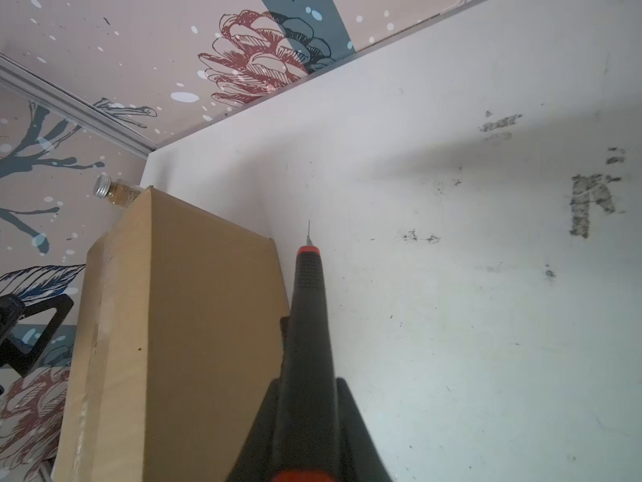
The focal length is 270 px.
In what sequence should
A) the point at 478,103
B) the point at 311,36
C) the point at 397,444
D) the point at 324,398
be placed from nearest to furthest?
1. the point at 324,398
2. the point at 397,444
3. the point at 478,103
4. the point at 311,36

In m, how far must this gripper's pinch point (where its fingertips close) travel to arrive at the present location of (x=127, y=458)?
0.141

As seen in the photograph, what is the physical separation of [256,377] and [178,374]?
0.075m

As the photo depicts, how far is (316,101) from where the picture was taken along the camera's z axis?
0.393m

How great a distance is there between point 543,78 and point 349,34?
10.01 inches

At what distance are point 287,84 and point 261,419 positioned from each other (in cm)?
51.1

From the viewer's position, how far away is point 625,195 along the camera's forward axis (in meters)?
0.195

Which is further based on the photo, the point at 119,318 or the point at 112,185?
the point at 112,185

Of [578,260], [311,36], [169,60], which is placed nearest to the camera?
[578,260]

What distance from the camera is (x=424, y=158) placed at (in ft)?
0.924

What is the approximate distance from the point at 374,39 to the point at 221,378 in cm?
43.7

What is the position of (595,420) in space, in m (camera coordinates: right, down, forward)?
(0.169, 0.104, 0.177)

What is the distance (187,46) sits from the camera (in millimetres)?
442

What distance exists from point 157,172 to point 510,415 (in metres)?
0.750

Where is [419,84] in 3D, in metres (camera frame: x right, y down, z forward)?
(0.109, -0.165, 0.308)

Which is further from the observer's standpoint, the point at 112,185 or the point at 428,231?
the point at 112,185

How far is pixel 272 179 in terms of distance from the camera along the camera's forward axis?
40.0 centimetres

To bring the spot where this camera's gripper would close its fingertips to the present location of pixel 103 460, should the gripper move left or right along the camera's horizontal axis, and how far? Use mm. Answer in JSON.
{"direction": "left", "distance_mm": 130}

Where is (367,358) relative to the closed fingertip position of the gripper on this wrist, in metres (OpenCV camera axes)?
(0.049, 0.055, 0.164)

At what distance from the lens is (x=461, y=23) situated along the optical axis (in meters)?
0.299

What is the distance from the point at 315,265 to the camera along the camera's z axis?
11.6 centimetres

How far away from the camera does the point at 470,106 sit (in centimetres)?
26.9

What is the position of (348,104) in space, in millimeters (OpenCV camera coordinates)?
(36, -169, 357)

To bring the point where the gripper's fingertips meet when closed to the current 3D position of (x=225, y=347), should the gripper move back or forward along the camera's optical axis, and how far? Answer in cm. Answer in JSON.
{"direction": "forward", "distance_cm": 13.0}

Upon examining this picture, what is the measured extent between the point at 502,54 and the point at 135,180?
0.838m

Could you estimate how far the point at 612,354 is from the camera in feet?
0.591

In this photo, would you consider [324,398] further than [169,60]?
No
